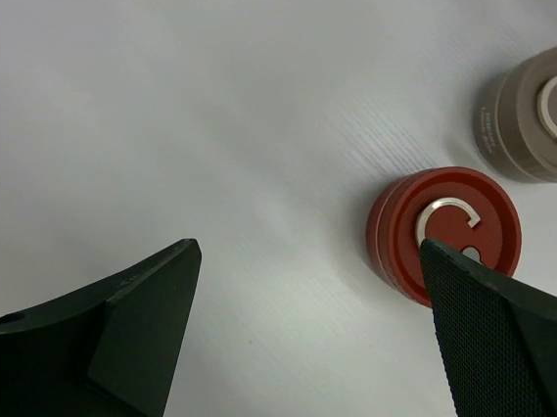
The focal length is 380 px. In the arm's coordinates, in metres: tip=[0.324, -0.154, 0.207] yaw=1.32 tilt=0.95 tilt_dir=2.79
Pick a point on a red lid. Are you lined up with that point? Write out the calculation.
Red lid: at (451, 205)
Going straight down, the gripper lands at: (277, 235)
Error right in the picture ≈ 0.134 m
Error up in the picture ≈ 0.024 m
Picture right, in the arm's axes = (cos(yaw), sin(yaw)) = (cos(1.32), sin(1.32)) = (0.248, 0.969)
Picture up, in the arm's axes = (-sin(yaw), cos(yaw)) = (-0.969, 0.248)
Move = error right · picture right + error up · picture up = 0.134 · (0.248, 0.969) + 0.024 · (-0.969, 0.248) = (0.010, 0.136) m
Goal = tip + move = (0.324, -0.154) + (0.010, 0.136) = (0.334, -0.018) m
Length of the move = √(0.010² + 0.136²) = 0.136 m
Lined up (within 0.02 m)? 0.136 ≥ 0.02, so no
